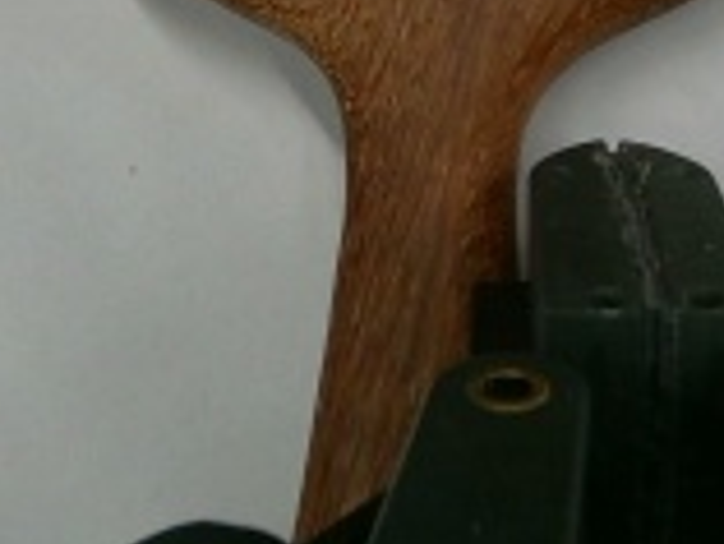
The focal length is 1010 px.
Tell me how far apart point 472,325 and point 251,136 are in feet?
0.144

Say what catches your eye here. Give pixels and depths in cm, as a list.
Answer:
- brush handle (440, 126): 8.8 cm

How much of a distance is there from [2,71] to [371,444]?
0.065 metres

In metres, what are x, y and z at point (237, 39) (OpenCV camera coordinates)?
(-0.014, -0.027, 0.118)

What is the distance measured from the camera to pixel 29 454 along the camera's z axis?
115mm

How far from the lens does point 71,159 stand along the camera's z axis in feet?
0.388

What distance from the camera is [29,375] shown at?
0.380 ft

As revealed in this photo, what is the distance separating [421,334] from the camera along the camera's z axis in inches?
3.44

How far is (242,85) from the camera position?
11.7 cm

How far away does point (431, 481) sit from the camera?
0.205 feet

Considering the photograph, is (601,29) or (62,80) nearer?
(601,29)

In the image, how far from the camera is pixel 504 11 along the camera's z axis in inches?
3.45

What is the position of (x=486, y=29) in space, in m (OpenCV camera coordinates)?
(0.011, -0.022, 0.088)

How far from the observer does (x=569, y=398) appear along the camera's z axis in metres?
0.069

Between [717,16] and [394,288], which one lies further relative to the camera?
[717,16]

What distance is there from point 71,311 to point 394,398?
0.045 meters
